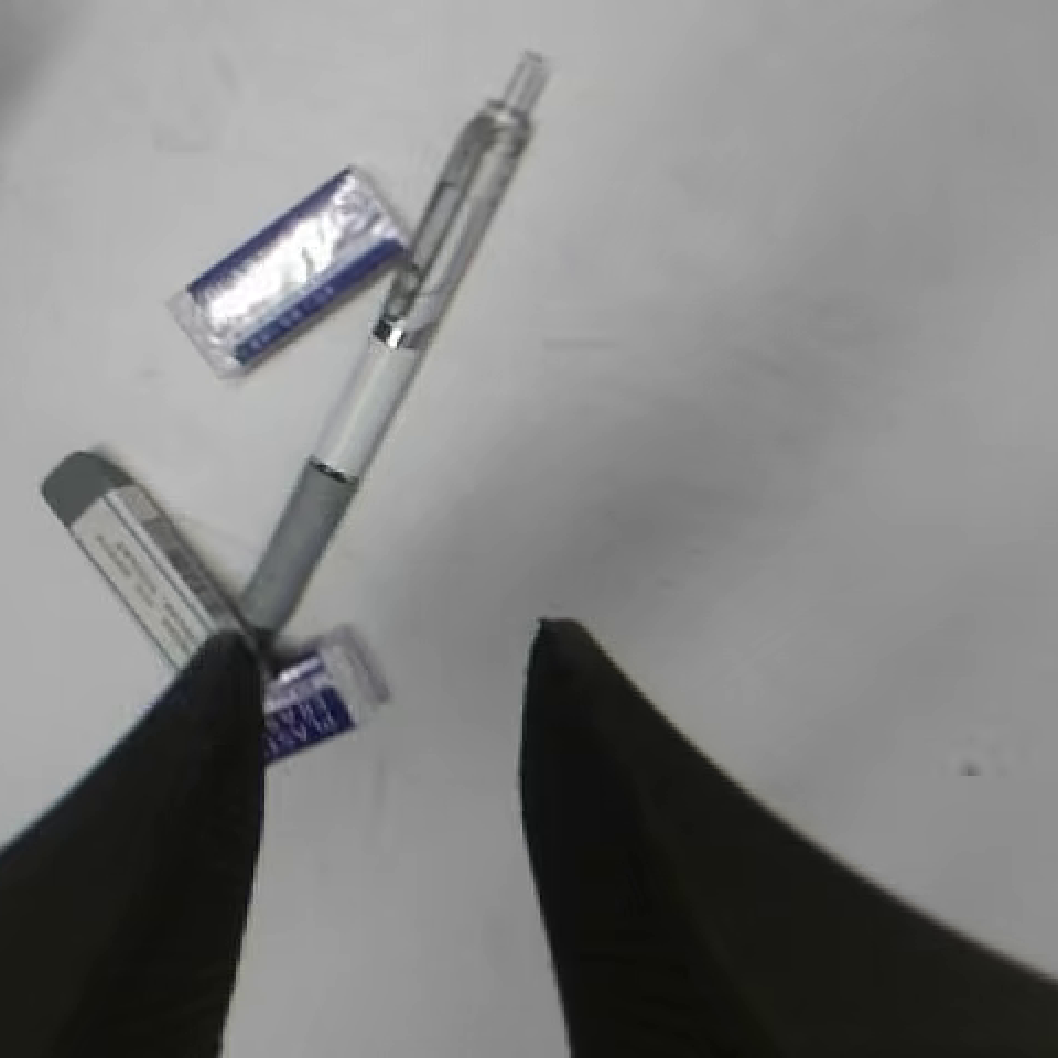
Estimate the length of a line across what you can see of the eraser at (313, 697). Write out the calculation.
True span ≈ 2.0 cm
Edges: (293, 658), (333, 736)
Span in the image = √((333 - 293)² + (736 - 658)²) = 88 px
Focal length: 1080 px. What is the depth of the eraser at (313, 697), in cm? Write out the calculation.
Distance from the camera = focal length × true span / span in the image = 1080 × 2.0 / 88 = 24.5 cm
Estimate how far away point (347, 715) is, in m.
0.238
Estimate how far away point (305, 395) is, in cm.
23.0
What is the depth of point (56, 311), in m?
0.230
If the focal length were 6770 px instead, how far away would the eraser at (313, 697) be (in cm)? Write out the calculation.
Distance from the camera = focal length × true span / span in the image = 6770 × 2.0 / 88 = 153.9 cm
